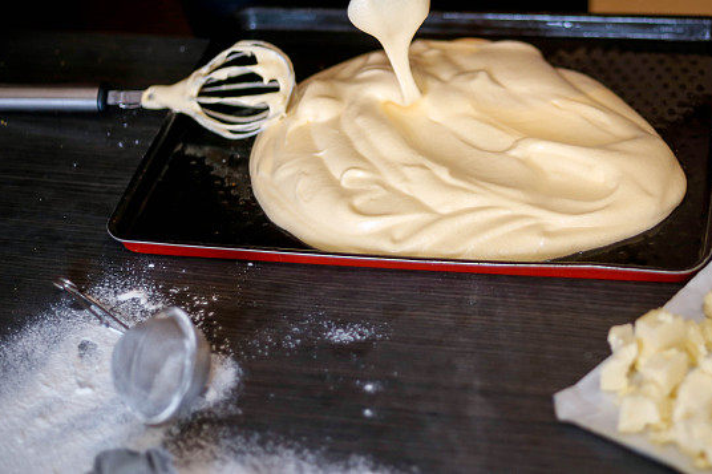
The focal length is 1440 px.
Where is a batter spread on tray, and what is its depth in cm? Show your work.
Location: (458, 153)
Edges: (259, 137), (682, 173)
Apparent size = √((682 − 259)² + (173 − 137)²) = 425 px
True size ≈ 27.8 cm
Distance from the camera = focal length × true size / apparent size = 1440 × 27.8 / 425 = 94.2 cm
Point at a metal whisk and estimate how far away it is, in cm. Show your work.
Location: (231, 90)
Edges: (142, 106), (294, 76)
Apparent size = √((294 − 142)² + (106 − 76)²) = 155 px
True size ≈ 10.8 cm
Distance from the camera = focal length × true size / apparent size = 1440 × 10.8 / 155 = 100.3 cm
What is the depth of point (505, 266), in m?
0.860
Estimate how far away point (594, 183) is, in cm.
92.6
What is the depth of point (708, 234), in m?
0.881
